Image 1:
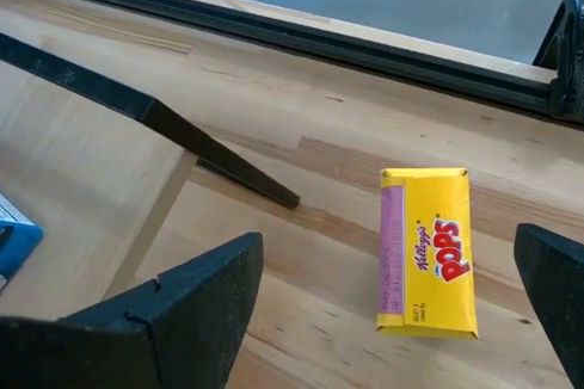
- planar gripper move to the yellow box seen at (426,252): 0.9 inches to the right / 1.3 inches down.
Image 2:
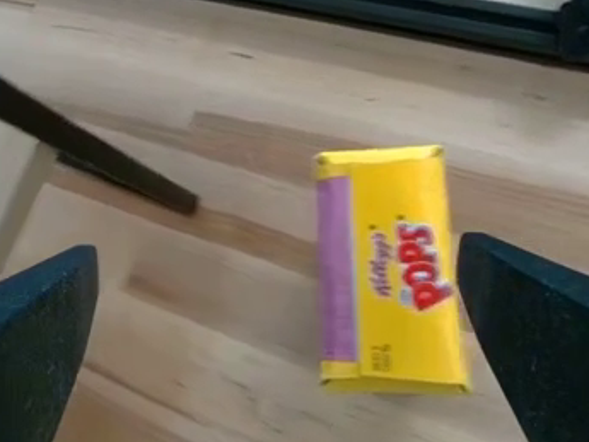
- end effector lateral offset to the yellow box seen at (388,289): 1.5 inches to the right.
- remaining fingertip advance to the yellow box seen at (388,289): 1.7 inches.
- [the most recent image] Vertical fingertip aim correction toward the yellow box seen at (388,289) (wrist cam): Down.
